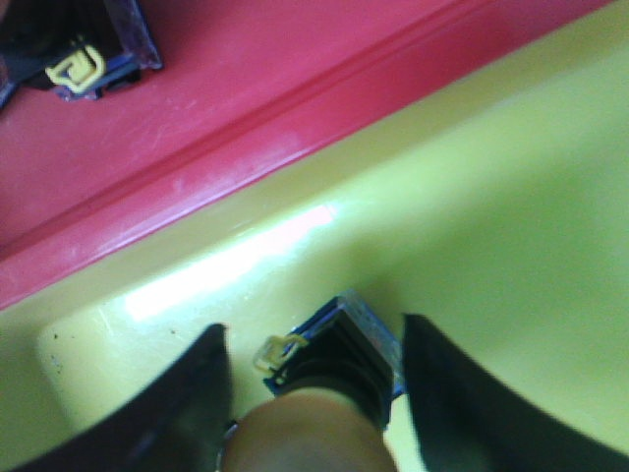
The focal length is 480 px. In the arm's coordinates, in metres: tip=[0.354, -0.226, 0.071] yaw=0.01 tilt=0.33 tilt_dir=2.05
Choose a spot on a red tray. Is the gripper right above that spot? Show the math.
Red tray: pixel (267, 81)
Going straight down, the gripper lands at: (323, 357)
Error right in the picture ≈ -0.024 m
Error up in the picture ≈ 0.077 m
Picture right, in the arm's axes = (cos(yaw), sin(yaw)) = (cos(0.01), sin(0.01)) = (1.000, 0.010)
Picture up, in the arm's axes = (-sin(yaw), cos(yaw)) = (-0.010, 1.000)
Move = error right * picture right + error up * picture up = -0.024 * (1.000, 0.010) + 0.077 * (-0.010, 1.000) = (-0.025, 0.077) m
Target = tip + move = (0.354, -0.226) + (-0.025, 0.077) = (0.329, -0.149) m
Length of the move = sqrt((-0.025)^2 + 0.077^2) = 0.081 m
Lined up (within 0.02 m)? 0.081 >= 0.02, so no
